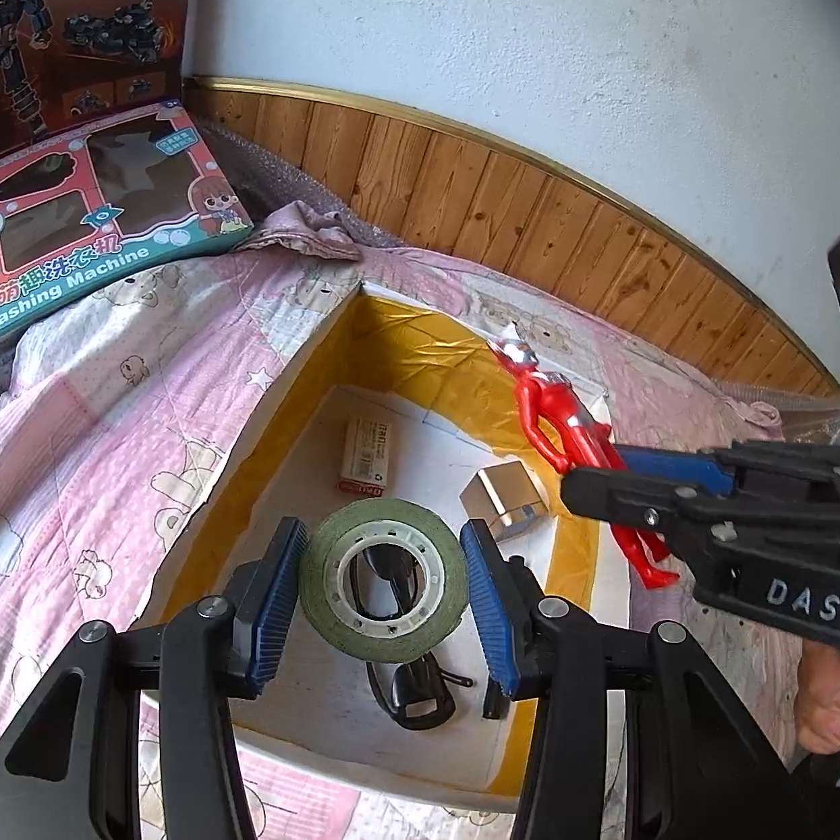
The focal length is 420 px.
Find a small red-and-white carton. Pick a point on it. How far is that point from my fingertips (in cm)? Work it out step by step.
Where the fingertips would meet: at (381, 527), depth ≈ 13.1 cm
Small red-and-white carton: at (366, 453), depth ≈ 34.1 cm
Ahead = object depth − fingertip depth = 34.1 − 13.1 = 21.0 cm
Right of the fingertips ≈ -1.3 cm
Down from the fingertips ≈ -0.8 cm
Straight-line distance = √(ahead² + right² + down²) = √(21.0² + (-1.3)² + (-0.8)²) = 21.1 cm
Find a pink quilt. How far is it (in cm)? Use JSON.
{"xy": [66, 449], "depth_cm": 27.6}
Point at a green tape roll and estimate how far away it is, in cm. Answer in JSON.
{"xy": [383, 628], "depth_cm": 10.4}
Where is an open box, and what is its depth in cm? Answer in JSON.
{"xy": [417, 338], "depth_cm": 33.5}
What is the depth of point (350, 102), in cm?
48.1
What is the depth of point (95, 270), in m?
0.334
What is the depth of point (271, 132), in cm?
52.7
